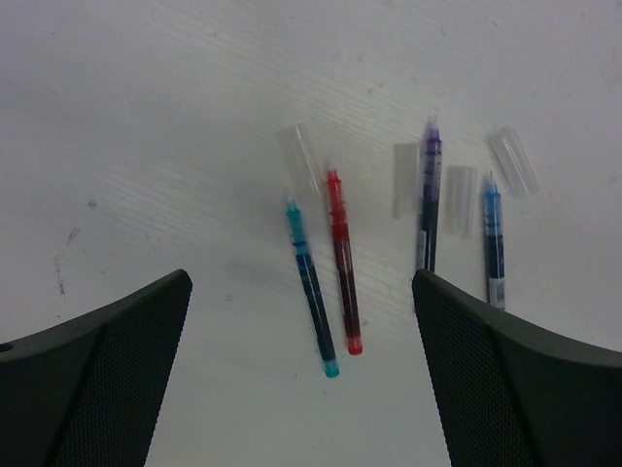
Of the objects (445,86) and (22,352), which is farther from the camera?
(445,86)

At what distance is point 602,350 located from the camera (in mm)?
79

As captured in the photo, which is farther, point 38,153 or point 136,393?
point 38,153

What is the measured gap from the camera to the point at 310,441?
25.9 centimetres

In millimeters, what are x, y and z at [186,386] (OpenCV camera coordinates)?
(-84, 96, 241)

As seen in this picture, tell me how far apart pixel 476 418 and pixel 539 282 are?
183 mm

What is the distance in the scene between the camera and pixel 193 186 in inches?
8.35

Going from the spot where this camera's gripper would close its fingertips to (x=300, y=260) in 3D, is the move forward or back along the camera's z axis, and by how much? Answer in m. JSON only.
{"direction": "forward", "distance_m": 0.074}

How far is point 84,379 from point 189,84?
0.532ft

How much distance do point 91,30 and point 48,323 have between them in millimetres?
167

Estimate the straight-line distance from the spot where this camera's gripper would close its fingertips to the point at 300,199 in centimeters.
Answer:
8.4

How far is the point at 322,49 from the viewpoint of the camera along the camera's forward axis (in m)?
0.201

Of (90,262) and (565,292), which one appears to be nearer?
(90,262)

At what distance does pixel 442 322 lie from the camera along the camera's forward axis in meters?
0.118

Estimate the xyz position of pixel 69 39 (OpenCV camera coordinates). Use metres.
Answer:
(-0.126, -0.100, 0.190)

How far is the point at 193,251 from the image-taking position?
221mm

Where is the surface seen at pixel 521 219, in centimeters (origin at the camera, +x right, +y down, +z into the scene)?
(12.6, -1.1, 23.3)

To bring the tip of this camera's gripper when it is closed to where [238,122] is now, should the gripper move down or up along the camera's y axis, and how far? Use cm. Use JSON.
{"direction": "up", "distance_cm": 8.7}

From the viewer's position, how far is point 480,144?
0.721 ft

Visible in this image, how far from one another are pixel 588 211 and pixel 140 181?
0.887ft

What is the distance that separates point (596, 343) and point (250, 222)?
0.249 m

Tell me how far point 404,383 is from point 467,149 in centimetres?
15.6

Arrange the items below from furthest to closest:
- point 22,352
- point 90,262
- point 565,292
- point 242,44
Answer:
point 565,292, point 90,262, point 242,44, point 22,352

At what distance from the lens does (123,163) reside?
20.6 cm

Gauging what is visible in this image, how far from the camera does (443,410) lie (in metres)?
0.119

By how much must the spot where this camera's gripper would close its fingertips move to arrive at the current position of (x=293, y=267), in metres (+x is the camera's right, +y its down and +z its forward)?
(-0.006, -0.006, 0.080)

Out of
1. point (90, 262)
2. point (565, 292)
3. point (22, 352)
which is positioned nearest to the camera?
point (22, 352)
